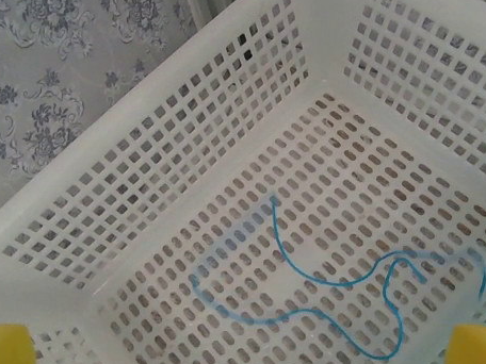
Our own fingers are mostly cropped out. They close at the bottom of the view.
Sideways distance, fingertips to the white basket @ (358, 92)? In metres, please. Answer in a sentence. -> The off-center distance of the white basket @ (358, 92) from the gripper centerline is 0.097 metres right.
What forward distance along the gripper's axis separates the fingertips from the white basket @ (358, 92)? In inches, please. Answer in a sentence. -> The along-axis distance from the fingertips to the white basket @ (358, 92) works out to 10.6 inches.
